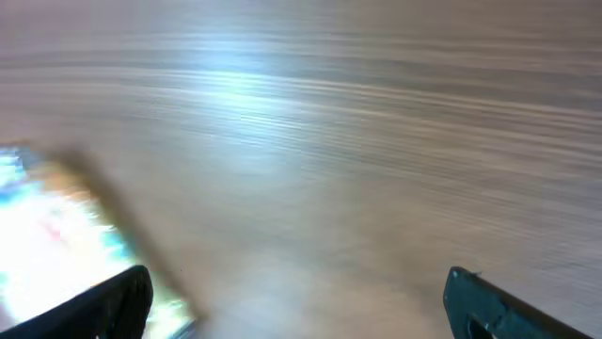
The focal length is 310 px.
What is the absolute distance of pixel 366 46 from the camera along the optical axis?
15.6 centimetres

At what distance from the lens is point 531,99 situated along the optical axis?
0.128m

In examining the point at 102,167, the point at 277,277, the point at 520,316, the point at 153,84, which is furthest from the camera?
the point at 102,167

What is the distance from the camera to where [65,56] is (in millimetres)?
263

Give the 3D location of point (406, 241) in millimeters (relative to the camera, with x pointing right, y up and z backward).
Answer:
(55, -37, -154)

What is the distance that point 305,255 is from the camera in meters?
0.179

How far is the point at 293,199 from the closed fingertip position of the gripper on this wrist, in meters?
0.086

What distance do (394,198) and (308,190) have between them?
0.048 m

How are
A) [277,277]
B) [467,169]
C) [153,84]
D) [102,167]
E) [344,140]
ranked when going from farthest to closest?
1. [102,167]
2. [153,84]
3. [277,277]
4. [344,140]
5. [467,169]

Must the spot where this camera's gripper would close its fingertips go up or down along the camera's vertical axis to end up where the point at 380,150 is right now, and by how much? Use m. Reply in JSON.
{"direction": "up", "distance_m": 0.044}

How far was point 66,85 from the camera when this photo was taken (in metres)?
0.265

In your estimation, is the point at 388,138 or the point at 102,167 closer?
the point at 388,138

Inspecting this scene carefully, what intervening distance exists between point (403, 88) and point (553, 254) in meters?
0.098

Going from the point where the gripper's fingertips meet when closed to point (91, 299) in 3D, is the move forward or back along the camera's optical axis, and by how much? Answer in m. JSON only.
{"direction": "back", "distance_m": 0.026}

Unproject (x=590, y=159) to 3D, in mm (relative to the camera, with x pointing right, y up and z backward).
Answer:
(118, 4, -122)

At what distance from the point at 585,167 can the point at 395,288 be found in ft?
0.321

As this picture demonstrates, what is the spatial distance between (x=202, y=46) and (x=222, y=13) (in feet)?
0.080

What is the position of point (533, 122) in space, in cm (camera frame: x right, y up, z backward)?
(10.0, 1.9, -12.8)

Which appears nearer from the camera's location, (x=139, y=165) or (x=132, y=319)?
(x=132, y=319)

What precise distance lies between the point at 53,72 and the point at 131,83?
0.105 m

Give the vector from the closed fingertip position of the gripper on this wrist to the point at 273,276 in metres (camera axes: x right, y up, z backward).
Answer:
(-0.015, -0.032, -0.094)

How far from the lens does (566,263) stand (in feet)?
0.418

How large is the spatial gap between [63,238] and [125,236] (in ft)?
0.168

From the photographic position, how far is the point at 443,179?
145 millimetres

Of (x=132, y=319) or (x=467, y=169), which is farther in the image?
(x=467, y=169)

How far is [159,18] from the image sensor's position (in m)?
0.214

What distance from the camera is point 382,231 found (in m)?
0.159
